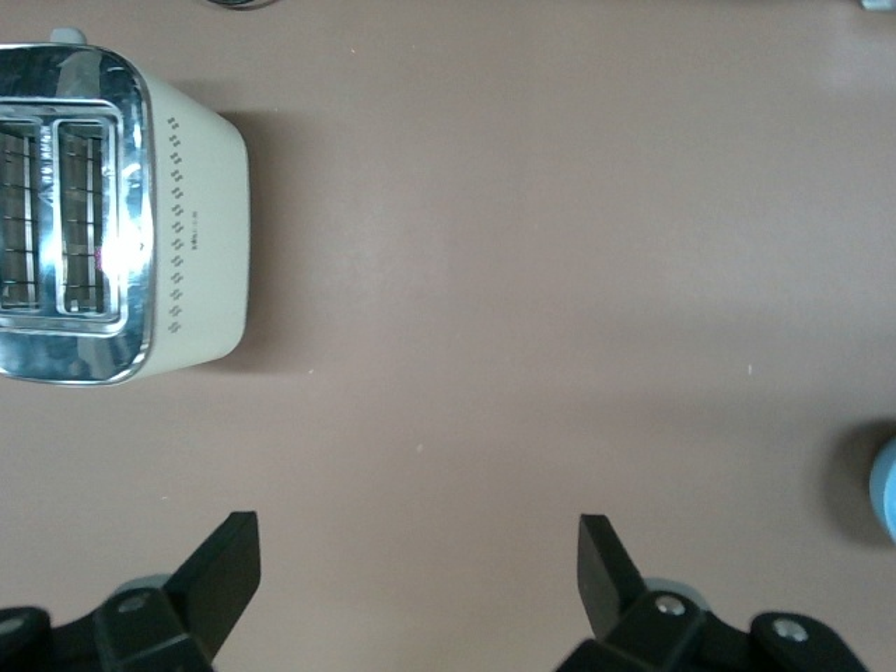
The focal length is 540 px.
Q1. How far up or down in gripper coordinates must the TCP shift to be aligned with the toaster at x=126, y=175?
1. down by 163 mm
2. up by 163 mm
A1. 2

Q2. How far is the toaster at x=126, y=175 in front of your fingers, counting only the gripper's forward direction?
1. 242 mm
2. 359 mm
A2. 1

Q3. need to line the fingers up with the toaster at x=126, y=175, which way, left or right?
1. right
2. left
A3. 2

